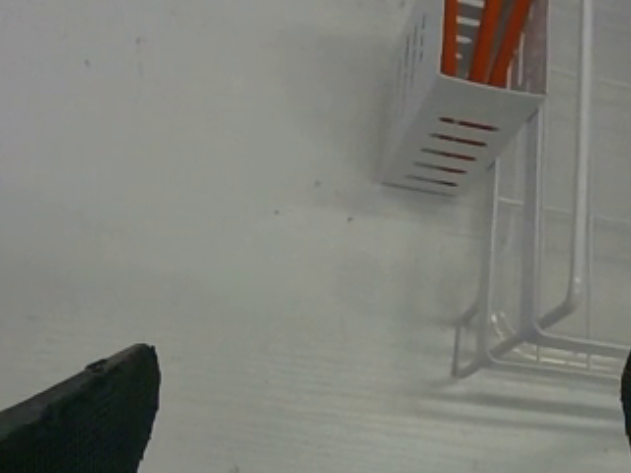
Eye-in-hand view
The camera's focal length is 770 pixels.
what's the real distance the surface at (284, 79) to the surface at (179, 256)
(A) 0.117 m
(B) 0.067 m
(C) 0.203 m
A
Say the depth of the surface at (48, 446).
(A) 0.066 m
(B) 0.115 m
B
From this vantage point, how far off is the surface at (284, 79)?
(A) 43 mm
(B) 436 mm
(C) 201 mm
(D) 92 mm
B
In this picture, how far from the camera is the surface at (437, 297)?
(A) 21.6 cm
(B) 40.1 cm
B
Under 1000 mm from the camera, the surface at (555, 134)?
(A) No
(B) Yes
B
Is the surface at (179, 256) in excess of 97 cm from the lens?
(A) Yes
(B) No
B
